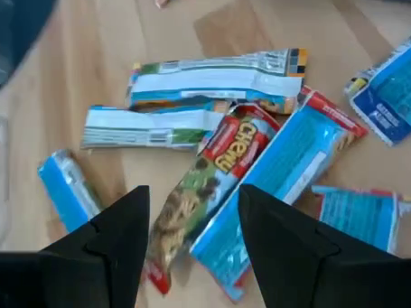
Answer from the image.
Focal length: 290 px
How far ahead of the fingertips, along the approach axis, is the red-brown bar near (x=208, y=186) (metres)?
0.060m
Find the left/right offset of the red-brown bar near (x=208, y=186) relative to the tips of the gripper. In metres, please.
0.013m right
Along the gripper's pointing direction, how far is the fingertip plane from the long blue bar near (x=284, y=186) (metres)?
0.042m
Checking alignment with the long blue bar near (x=284, y=186): does the arm go left or right?
right
